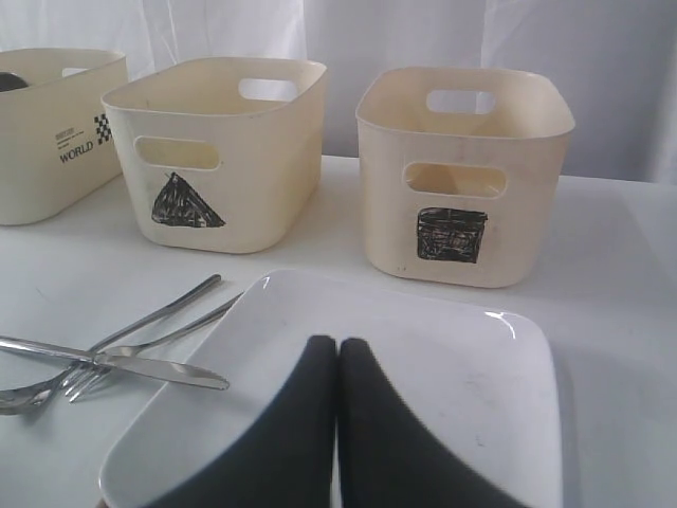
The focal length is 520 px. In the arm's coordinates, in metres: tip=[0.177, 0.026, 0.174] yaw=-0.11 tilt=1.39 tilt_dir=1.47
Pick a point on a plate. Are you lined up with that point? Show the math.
Plate: at (444, 369)
Spot straight below the gripper: below the picture
Offset right in the picture ≈ 0.069 m
Offset up in the picture ≈ 0.178 m
Picture right, in the arm's axes = (cos(yaw), sin(yaw)) = (cos(-0.11), sin(-0.11)) = (0.994, -0.110)
Picture up, in the arm's axes = (-sin(yaw), cos(yaw)) = (0.110, 0.994)
Move = offset right * picture right + offset up * picture up = 0.069 * (0.994, -0.110) + 0.178 * (0.110, 0.994) = (0.088, 0.169) m
Goal = tip + move = (0.177, 0.026) + (0.088, 0.169) = (0.265, 0.195) m
Length of the move = sqrt(0.088^2 + 0.169^2) = 0.191 m
Lined up (within 0.02 m)? 0.191 >= 0.02, so no
